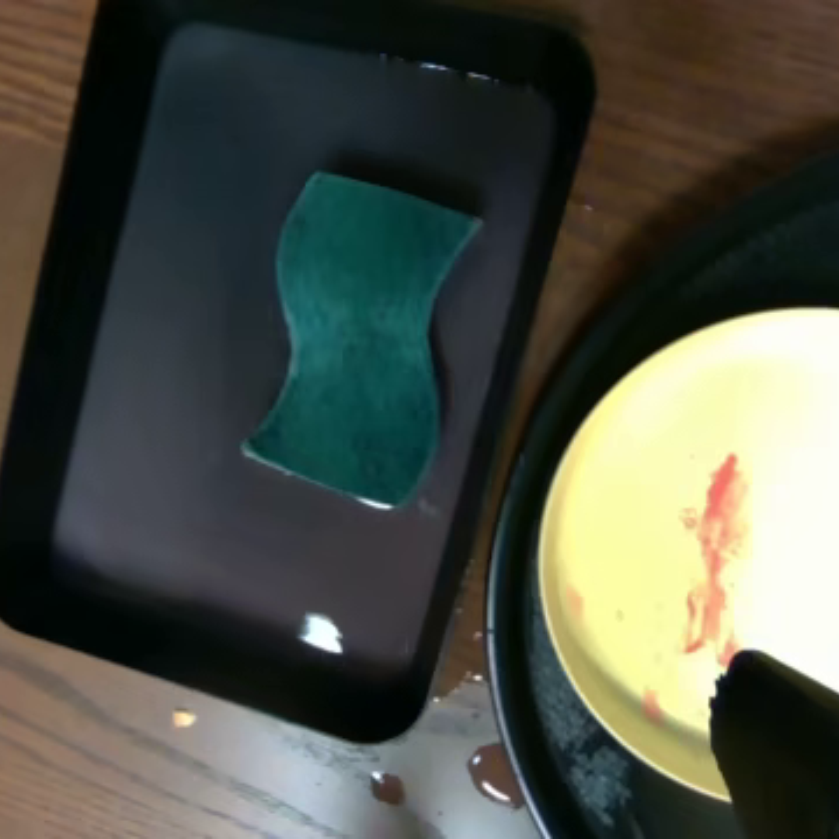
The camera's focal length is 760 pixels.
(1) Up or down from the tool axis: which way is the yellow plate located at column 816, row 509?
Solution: Down.
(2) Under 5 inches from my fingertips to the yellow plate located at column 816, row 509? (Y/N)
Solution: N.
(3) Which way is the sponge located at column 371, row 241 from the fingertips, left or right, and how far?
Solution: Right: 0.4 inches.
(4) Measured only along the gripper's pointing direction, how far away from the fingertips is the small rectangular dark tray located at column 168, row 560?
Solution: 8.0 inches.
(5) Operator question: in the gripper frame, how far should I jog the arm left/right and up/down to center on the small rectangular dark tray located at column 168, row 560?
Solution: Left: 3.1 inches, down: 5.1 inches.
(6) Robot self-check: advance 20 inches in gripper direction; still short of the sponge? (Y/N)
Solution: N.
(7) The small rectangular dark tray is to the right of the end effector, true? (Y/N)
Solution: N.
